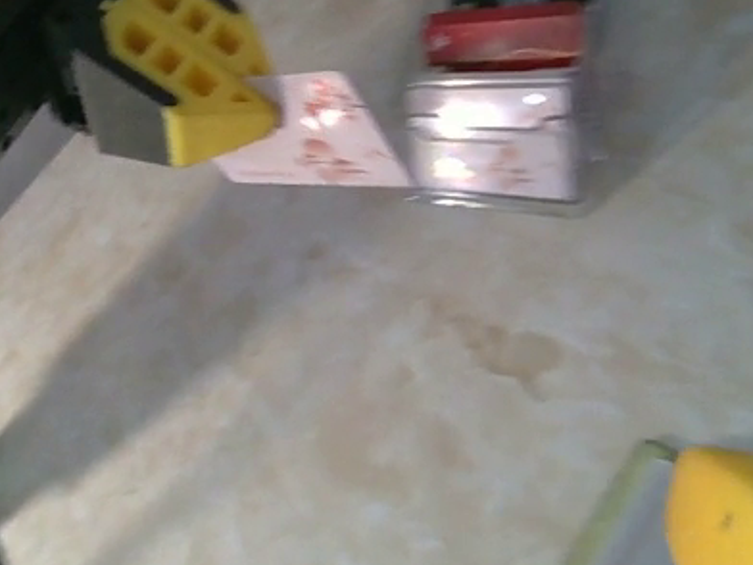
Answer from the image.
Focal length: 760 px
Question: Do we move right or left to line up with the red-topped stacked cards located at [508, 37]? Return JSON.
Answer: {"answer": "right"}

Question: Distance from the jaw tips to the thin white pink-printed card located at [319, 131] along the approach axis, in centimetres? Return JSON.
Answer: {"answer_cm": 16.9}

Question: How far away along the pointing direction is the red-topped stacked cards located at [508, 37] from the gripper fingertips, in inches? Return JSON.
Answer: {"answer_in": 12.1}

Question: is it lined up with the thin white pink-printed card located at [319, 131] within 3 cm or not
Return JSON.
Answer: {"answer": true}

